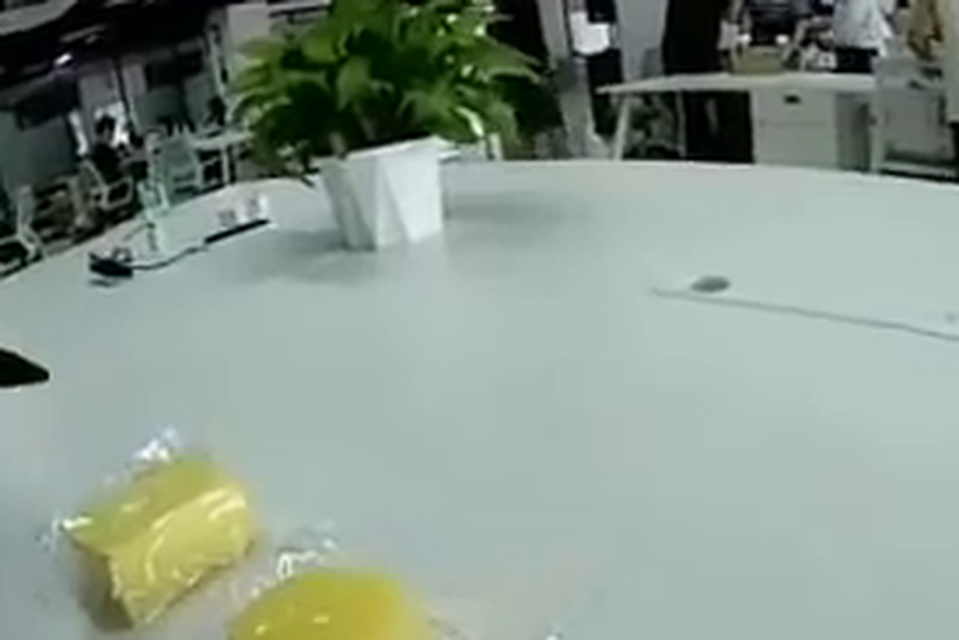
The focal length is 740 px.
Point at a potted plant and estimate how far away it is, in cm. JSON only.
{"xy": [358, 99], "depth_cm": 75.6}
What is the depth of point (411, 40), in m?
0.750
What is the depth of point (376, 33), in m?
0.740
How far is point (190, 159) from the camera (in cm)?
526.3
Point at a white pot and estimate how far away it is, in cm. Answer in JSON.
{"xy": [379, 187], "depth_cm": 83.2}
